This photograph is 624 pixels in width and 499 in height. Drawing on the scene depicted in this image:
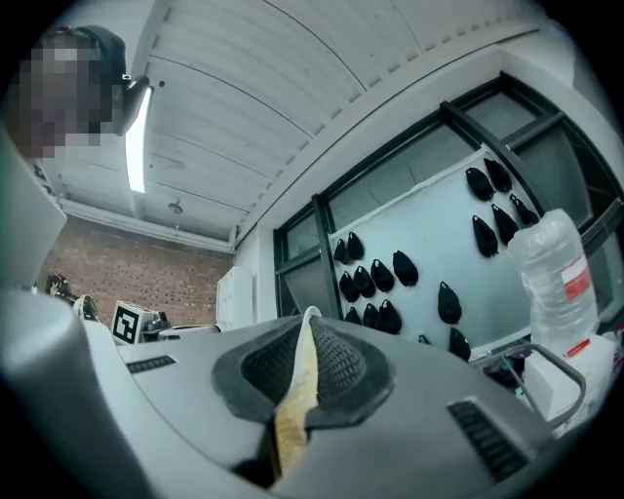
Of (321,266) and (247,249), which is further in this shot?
(247,249)

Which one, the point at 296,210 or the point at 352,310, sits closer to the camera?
the point at 352,310

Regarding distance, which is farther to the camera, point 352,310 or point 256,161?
point 256,161

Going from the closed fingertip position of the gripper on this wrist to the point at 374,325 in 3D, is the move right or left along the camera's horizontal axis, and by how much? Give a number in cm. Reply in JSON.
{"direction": "right", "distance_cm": 50.6}

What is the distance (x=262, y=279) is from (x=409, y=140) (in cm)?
233.8

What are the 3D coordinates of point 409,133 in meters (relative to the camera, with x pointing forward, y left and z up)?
(1.056, -0.981, 1.067)

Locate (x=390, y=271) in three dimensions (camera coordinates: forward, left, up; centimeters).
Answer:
(104.4, -64.3, -22.0)

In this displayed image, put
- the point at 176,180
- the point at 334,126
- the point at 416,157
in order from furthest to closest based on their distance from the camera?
the point at 176,180, the point at 334,126, the point at 416,157

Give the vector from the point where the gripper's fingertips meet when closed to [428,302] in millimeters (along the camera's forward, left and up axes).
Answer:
(686, -825, -351)

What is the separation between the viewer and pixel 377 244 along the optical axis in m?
1.179

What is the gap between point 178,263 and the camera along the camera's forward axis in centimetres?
209.8

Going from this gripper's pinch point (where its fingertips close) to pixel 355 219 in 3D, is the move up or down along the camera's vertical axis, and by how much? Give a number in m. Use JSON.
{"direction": "up", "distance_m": 0.301}

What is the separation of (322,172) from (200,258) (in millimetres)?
2592

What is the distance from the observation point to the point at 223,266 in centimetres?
267.6

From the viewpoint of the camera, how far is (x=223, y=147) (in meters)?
1.331

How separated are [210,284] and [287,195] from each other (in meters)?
2.119

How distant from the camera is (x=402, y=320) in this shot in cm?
89.0

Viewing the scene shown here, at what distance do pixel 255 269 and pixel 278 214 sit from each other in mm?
843

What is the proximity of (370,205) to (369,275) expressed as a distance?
2.323 ft

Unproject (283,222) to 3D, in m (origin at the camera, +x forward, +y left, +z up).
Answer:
(2.280, 0.384, 0.322)

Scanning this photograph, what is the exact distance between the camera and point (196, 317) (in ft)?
6.449

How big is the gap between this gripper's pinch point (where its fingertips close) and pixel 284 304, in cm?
196.9

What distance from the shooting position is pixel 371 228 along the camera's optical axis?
124.7 centimetres

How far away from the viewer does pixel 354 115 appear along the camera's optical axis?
3.616 ft

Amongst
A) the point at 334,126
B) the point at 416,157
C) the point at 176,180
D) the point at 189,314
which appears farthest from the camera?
the point at 189,314

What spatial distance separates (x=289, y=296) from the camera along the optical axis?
1988 millimetres

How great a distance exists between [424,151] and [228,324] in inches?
111.90
